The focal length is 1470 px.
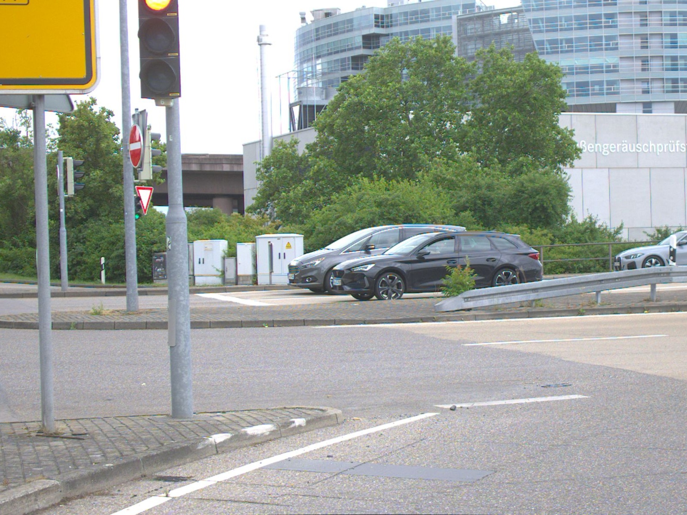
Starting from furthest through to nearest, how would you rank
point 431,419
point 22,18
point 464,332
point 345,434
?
point 464,332 > point 431,419 > point 345,434 > point 22,18

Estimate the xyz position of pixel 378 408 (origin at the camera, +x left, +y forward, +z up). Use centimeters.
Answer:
(-31, 1310, -134)

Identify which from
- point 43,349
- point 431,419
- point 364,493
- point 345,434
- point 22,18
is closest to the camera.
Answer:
point 364,493

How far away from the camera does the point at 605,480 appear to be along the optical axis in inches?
350

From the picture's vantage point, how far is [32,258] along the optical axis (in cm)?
6206

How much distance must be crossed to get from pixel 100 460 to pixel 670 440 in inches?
164

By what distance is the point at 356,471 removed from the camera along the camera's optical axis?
367 inches

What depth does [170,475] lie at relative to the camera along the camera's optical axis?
9111 millimetres

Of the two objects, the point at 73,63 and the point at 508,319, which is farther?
the point at 508,319

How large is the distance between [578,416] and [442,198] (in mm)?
39912

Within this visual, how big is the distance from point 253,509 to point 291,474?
48.8 inches

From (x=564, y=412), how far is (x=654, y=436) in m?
1.75

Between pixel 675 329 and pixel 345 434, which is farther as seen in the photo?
pixel 675 329

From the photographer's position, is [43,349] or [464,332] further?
[464,332]

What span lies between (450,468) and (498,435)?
1800 millimetres

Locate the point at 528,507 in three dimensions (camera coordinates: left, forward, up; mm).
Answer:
(-1017, 8077, -1363)

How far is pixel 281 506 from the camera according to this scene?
8050mm

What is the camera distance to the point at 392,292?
1207 inches

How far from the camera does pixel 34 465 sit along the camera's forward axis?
28.9 feet

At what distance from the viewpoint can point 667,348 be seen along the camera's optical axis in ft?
62.1

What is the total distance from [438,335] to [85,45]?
38.6 feet

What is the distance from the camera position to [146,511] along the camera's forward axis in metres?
7.85

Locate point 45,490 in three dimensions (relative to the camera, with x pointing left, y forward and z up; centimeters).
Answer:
(157, 778, -122)
